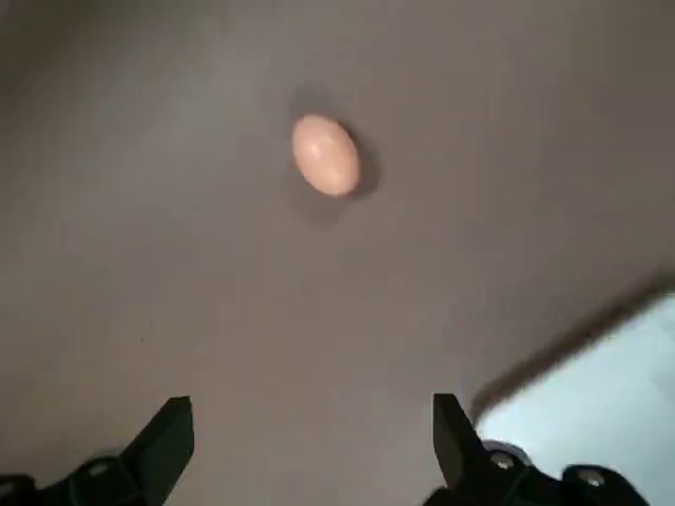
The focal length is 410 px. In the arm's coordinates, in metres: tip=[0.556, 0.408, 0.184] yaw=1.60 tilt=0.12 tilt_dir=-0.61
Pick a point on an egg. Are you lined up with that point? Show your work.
Egg: pixel (324, 150)
Going straight down, the gripper lands at: (345, 275)
Gap right in the image ≈ -0.010 m
Gap up in the image ≈ 0.096 m
Image right, in the arm's axes = (cos(yaw), sin(yaw)) = (cos(1.60), sin(1.60)) = (-0.029, 1.000)
Image up, in the arm's axes = (-sin(yaw), cos(yaw)) = (-1.000, -0.029)
Move = gap right × image right + gap up × image up = -0.010 × (-0.029, 1.000) + 0.096 × (-1.000, -0.029) = (-0.096, -0.013) m
Goal = tip + move = (0.556, 0.408) + (-0.096, -0.013) = (0.460, 0.395) m
Length of the move = √((-0.096)² + (-0.013)²) = 0.097 m
Lined up (within 0.02 m)? 0.097 ≥ 0.02, so no
